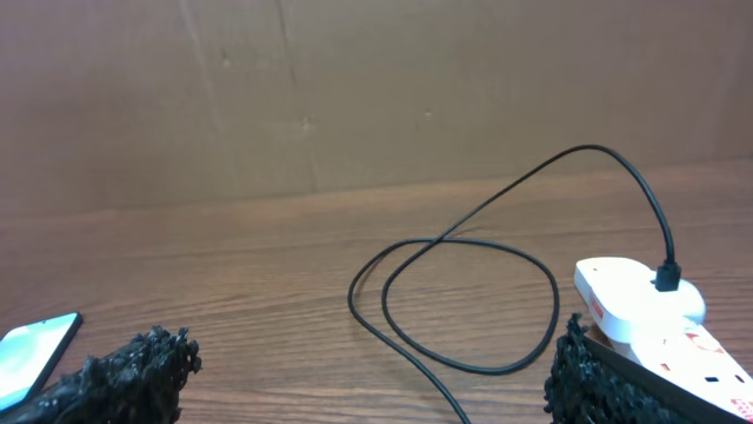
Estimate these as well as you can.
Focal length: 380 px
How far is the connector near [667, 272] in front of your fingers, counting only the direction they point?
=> 15.8 centimeters
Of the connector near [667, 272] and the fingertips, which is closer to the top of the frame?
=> The connector near [667, 272]
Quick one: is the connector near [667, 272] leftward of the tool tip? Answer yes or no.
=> No
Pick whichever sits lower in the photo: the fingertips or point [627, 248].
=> The fingertips
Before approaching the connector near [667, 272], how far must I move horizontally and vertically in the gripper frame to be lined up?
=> Right: 21.0 centimeters, down: 8.2 centimeters
